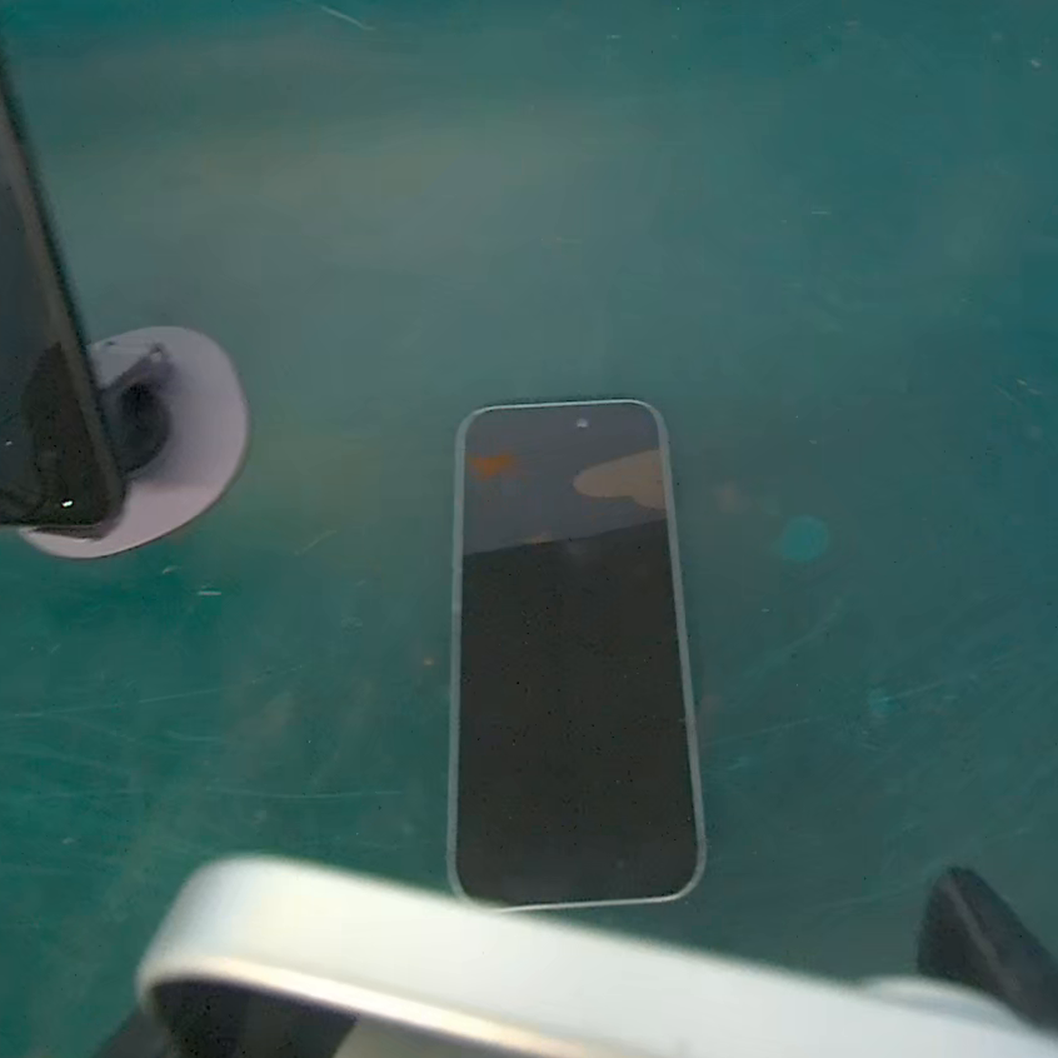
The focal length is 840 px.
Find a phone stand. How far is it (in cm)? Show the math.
Location: (160, 367)
Endpoints: (111, 554), (193, 331)
Span in the image = √((193 - 111)² + (554 - 331)²) = 238 px
Actual span ≈ 8.2 cm
Depth = focal length × actual span / span in the image = 840 × 8.2 / 238 = 28.9 cm
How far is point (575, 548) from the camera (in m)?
0.279
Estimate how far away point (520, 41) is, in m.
0.395
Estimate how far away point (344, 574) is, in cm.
27.8
